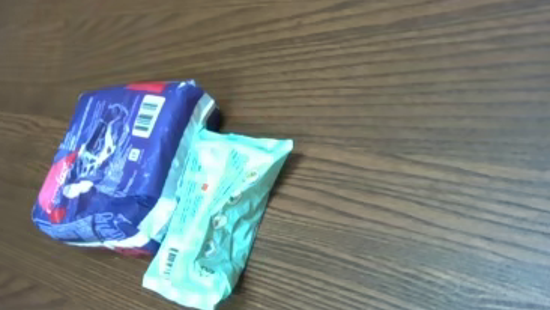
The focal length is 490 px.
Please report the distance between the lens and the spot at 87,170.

35.8 centimetres

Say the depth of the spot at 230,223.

32.8 centimetres

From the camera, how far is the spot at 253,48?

41.0 centimetres

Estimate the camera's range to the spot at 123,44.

49.8 centimetres

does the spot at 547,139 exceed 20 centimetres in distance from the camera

yes

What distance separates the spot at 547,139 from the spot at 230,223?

19.8 centimetres

